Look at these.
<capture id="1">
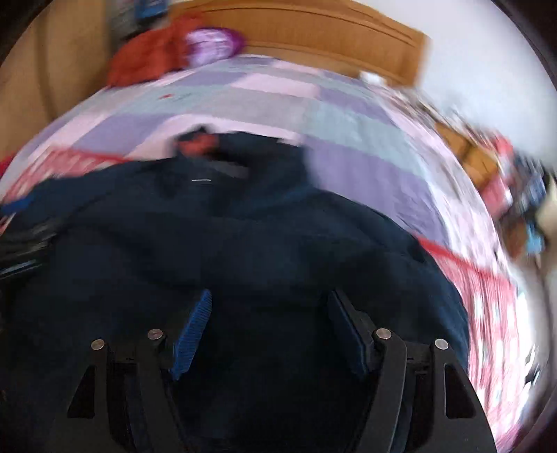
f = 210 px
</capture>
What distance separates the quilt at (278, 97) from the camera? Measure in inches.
23.9
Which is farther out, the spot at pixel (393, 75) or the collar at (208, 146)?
spot at pixel (393, 75)
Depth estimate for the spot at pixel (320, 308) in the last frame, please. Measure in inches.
5.2
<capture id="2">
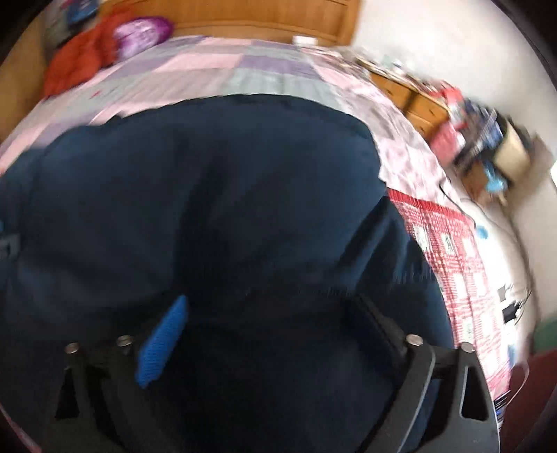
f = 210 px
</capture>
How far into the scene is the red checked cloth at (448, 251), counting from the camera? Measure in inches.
11.3
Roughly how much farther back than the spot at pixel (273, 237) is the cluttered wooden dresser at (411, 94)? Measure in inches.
39.5
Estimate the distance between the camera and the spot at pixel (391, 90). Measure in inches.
44.3
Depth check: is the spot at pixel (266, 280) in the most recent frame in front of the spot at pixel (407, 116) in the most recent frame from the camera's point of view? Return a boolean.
true
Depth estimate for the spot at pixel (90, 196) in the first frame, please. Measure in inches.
8.3
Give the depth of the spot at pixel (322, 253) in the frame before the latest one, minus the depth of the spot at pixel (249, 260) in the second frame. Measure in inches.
1.7
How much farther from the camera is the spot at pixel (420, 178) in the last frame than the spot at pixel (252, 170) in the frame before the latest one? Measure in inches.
5.6
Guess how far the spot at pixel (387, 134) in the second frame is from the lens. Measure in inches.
18.7
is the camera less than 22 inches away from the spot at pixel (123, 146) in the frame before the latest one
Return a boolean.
true
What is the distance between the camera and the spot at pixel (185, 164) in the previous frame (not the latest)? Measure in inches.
9.9
